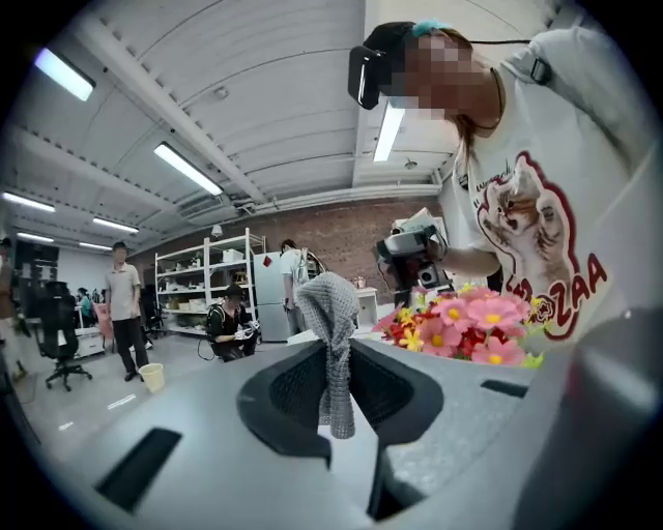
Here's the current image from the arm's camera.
Range to the spot at (x=204, y=299)? Answer in metres. Return JSON.
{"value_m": 2.6}
how about the spot at (x=242, y=268), is it farther than 1.4m from the camera
Return JSON.
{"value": true}
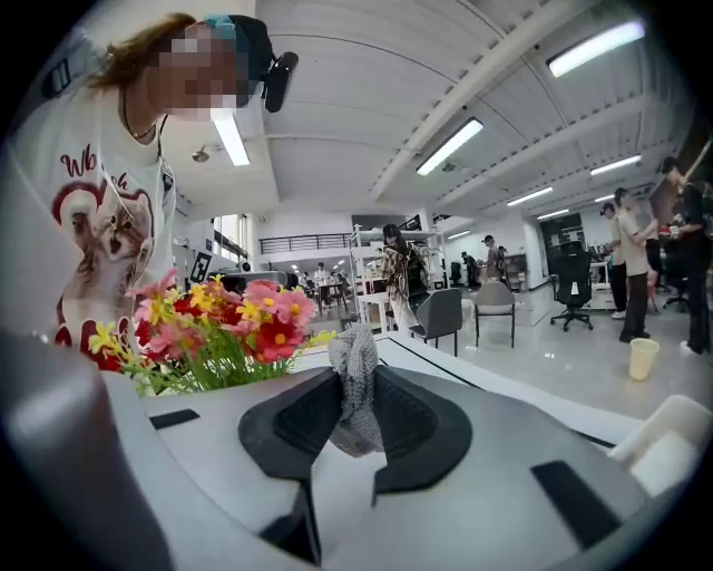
Range to the spot at (x=471, y=238)? Answer in metres. Return JSON.
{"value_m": 4.2}
how about the spot at (x=328, y=144), is it farther than 5m from the camera
Return JSON.
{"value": false}
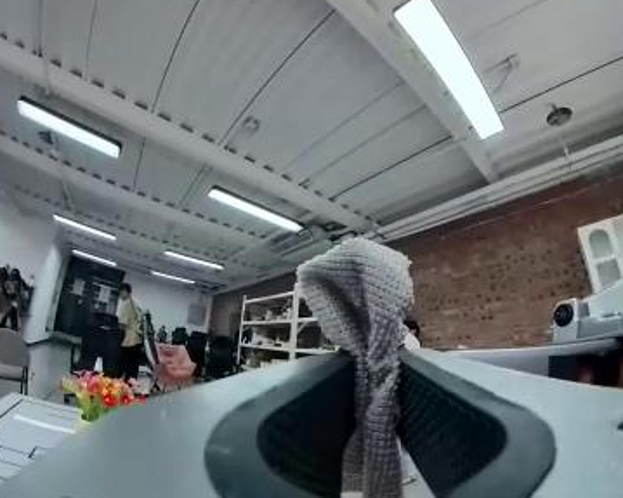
Range to the spot at (x=148, y=87)? Answer in metres. Return JSON.
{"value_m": 2.0}
how about the spot at (x=249, y=85), is it farther than 0.99m from the camera
Return JSON.
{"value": true}
